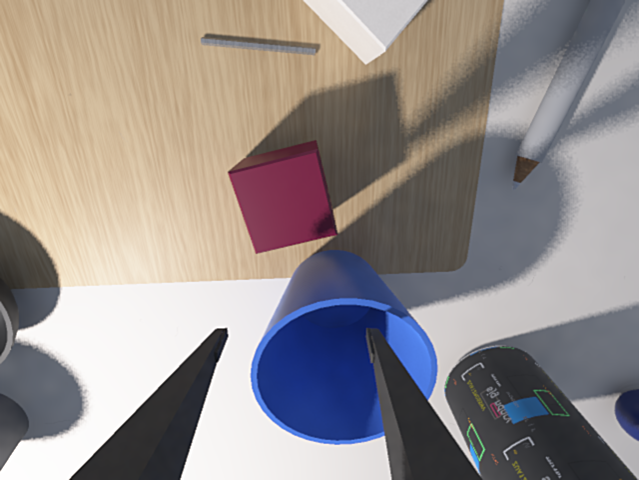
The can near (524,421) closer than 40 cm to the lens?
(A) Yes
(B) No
(A) Yes
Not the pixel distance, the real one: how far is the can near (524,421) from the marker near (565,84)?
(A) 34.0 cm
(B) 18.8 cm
(B) 18.8 cm
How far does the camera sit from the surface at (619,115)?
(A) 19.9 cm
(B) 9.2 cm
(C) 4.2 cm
(A) 19.9 cm
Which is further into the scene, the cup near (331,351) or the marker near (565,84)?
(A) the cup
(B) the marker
(A) the cup
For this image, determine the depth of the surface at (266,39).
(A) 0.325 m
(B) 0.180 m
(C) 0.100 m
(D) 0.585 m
(B) 0.180 m
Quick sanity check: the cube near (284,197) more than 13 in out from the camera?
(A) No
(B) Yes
(A) No
